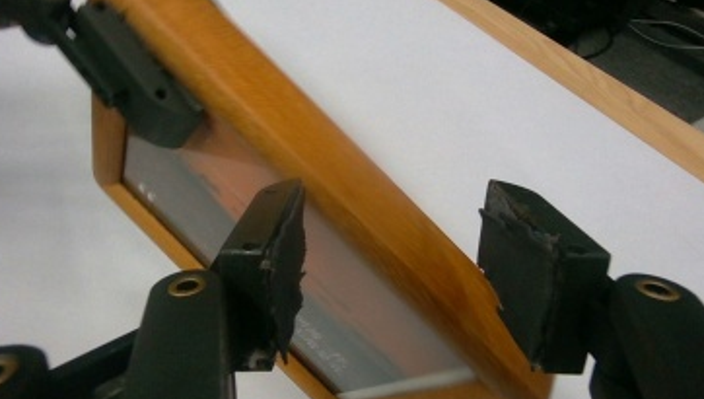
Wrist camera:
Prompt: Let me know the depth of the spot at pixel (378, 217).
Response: 0.130 metres

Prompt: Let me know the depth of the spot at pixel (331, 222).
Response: 0.128 metres

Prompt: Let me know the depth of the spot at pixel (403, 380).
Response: 0.163 metres

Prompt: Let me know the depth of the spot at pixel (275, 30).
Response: 0.418 metres

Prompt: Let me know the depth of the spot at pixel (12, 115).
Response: 0.328 metres

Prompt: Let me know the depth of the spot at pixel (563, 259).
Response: 0.071 metres

